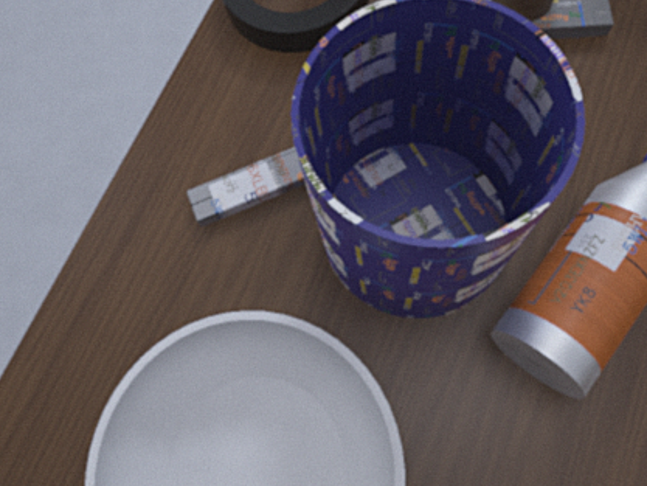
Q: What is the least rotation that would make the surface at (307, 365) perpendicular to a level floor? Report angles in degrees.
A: Approx. 48°.
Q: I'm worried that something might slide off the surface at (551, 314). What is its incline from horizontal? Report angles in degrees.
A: Approx. 22°.
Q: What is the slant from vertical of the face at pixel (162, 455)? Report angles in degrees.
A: Approx. 57°.
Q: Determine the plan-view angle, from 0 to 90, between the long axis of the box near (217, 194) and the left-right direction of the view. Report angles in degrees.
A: Approx. 22°.
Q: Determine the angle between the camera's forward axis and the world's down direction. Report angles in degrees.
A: Approx. 18°.
